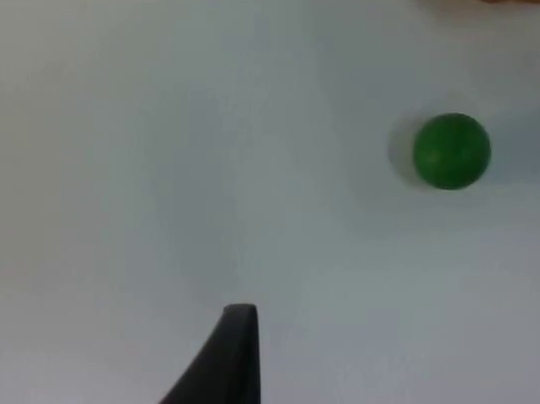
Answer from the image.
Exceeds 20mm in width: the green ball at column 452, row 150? Yes
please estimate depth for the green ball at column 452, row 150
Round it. 35cm, roughly.
